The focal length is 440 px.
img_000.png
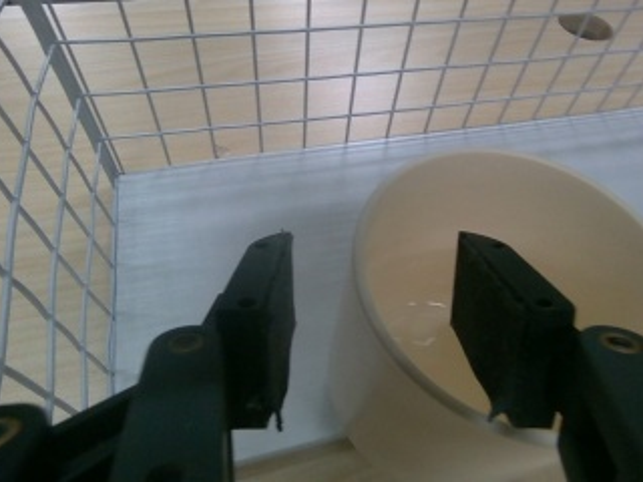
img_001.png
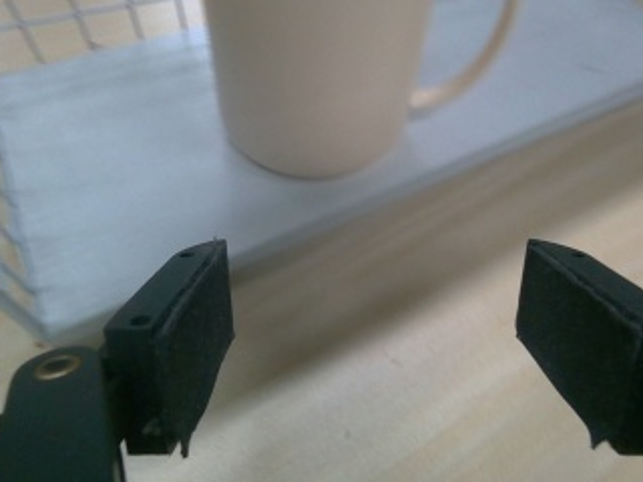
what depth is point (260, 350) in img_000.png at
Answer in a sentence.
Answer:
I'd say 7.4 centimeters.
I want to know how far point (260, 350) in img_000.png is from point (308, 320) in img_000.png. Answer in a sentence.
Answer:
I get 12.1 centimeters.
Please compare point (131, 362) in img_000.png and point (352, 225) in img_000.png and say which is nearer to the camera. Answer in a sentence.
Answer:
That would be point (131, 362) in img_000.png.
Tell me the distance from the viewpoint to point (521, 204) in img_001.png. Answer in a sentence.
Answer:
I'd estimate 20.9 centimeters.
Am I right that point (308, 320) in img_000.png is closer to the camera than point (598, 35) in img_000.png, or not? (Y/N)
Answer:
Y.
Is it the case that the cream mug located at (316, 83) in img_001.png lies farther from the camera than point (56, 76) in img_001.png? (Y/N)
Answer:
N.
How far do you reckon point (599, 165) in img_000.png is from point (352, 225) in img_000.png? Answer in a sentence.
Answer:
I get 16.3 centimeters.
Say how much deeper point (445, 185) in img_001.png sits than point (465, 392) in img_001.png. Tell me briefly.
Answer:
5.6 centimeters.
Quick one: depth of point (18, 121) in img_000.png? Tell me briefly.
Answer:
Close to 27.6 centimeters.
